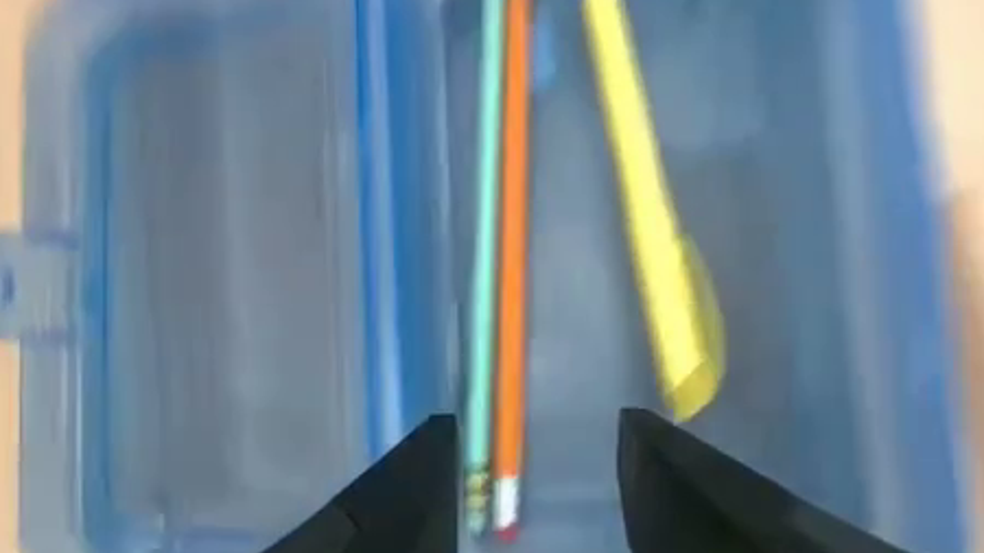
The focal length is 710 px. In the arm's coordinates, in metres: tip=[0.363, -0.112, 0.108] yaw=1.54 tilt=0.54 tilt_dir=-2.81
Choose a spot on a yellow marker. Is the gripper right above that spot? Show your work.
Yellow marker: pixel (685, 333)
Going straight down, the gripper lands at: (581, 434)
Gap right in the picture ≈ 0.031 m
Gap up in the picture ≈ 0.029 m
Picture right, in the arm's axes = (cos(yaw), sin(yaw)) = (cos(1.54), sin(1.54)) = (0.031, 1.000)
Picture up, in the arm's axes = (-sin(yaw), cos(yaw)) = (-1.000, 0.031)
Move = gap right * picture right + gap up * picture up = 0.031 * (0.031, 1.000) + 0.029 * (-1.000, 0.031) = (-0.028, 0.032) m
Goal = tip + move = (0.363, -0.112) + (-0.028, 0.032) = (0.335, -0.080) m
Length of the move = sqrt((-0.028)^2 + 0.032^2) = 0.043 m
Lined up (within 0.02 m)? 0.043 >= 0.02, so no
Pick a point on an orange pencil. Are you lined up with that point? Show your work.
Orange pencil: pixel (510, 422)
Going straight down, the gripper lands at: (581, 434)
Gap right in the picture ≈ -0.022 m
Gap up in the picture ≈ 0.003 m
Picture right, in the arm's axes = (cos(yaw), sin(yaw)) = (cos(1.54), sin(1.54)) = (0.031, 1.000)
Picture up, in the arm's axes = (-sin(yaw), cos(yaw)) = (-1.000, 0.031)
Move = gap right * picture right + gap up * picture up = -0.022 * (0.031, 1.000) + 0.003 * (-1.000, 0.031) = (-0.004, -0.022) m
Goal = tip + move = (0.363, -0.112) + (-0.004, -0.022) = (0.359, -0.134) m
Length of the move = sqrt((-0.004)^2 + (-0.022)^2) = 0.022 m
Lined up (within 0.02 m)? 0.022 >= 0.02, so no
